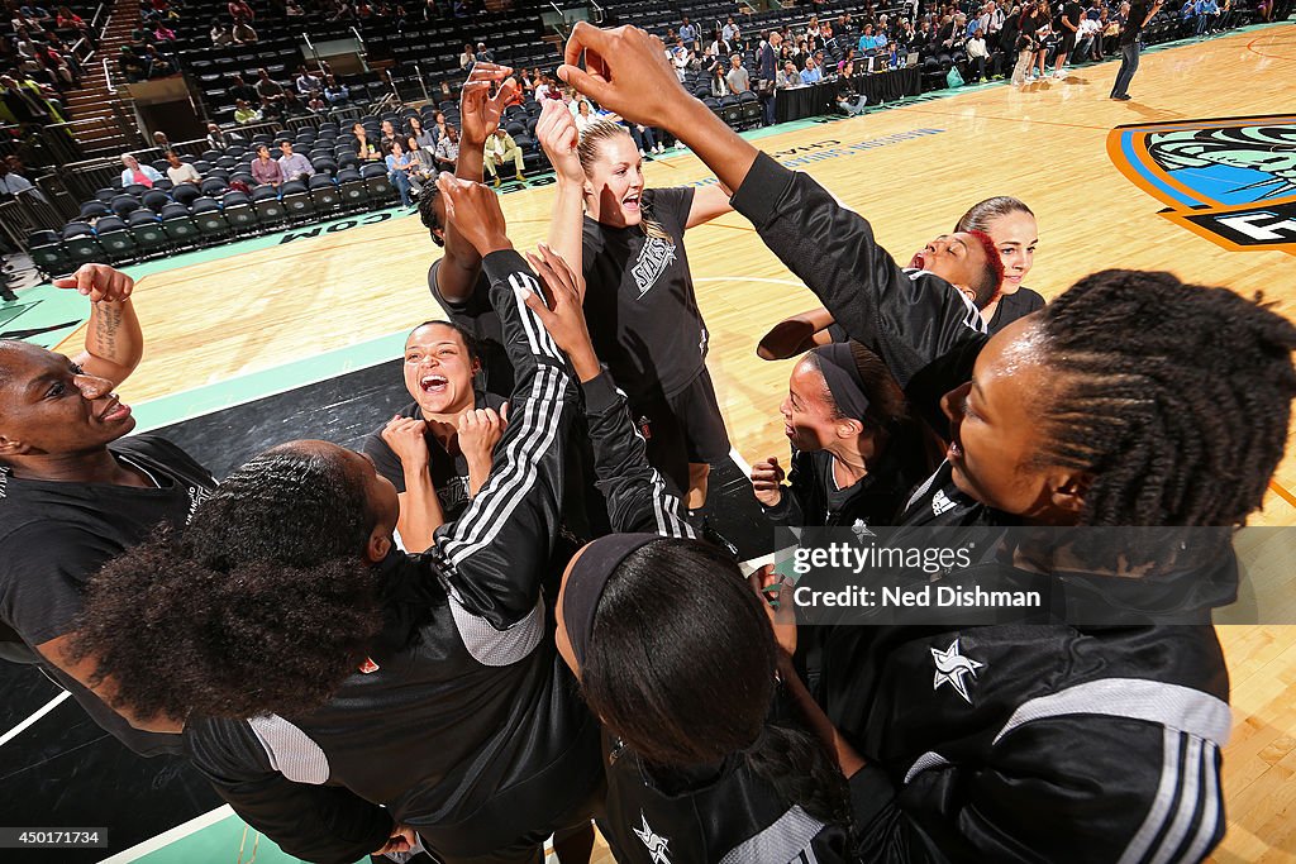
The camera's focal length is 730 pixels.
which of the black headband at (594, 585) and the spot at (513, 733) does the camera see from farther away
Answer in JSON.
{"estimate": "spot at (513, 733)"}
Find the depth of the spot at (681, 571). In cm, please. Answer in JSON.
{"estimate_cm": 76.3}
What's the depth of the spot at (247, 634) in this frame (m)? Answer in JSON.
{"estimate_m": 0.777}
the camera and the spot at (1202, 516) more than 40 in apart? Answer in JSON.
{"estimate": false}
